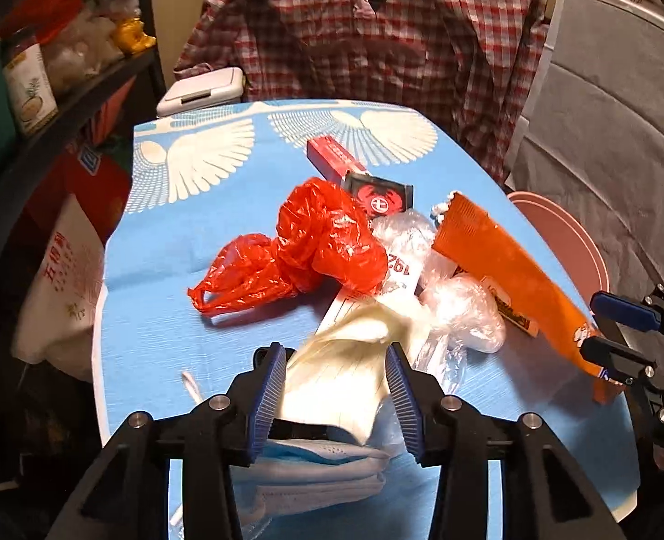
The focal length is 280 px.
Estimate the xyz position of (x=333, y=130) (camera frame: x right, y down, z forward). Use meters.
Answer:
(0.001, -0.206, 0.381)

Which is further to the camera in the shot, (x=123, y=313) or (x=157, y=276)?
(x=157, y=276)

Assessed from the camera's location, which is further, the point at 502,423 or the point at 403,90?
the point at 403,90

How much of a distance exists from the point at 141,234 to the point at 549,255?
444mm

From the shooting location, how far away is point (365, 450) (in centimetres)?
12.4

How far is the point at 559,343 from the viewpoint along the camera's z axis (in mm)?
127

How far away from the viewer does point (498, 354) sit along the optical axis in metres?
0.19

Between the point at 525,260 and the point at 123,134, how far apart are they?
81.2 cm

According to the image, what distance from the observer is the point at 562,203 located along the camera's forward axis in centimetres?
41.6

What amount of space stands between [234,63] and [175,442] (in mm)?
802

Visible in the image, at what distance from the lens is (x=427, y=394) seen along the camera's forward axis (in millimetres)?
81

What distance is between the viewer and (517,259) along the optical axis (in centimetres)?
14.0

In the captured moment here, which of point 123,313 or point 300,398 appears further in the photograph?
point 123,313

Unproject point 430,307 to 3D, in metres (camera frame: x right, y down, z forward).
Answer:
(0.062, 0.023, 0.170)

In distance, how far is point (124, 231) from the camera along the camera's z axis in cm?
24.1

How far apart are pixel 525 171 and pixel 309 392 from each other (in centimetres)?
62.5

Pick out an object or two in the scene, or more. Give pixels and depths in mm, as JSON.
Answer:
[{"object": "blue cloth-covered table", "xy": [161, 300], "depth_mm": 209}, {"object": "blue face mask", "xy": [317, 474], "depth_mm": 103}, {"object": "red plastic bag", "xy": [308, 250], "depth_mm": 173}, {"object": "black sachet", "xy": [382, 199], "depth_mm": 272}, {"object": "cream-white crumpled wrapper", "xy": [340, 373], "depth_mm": 127}, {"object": "red box", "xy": [331, 158], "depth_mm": 308}]

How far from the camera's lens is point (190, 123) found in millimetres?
349
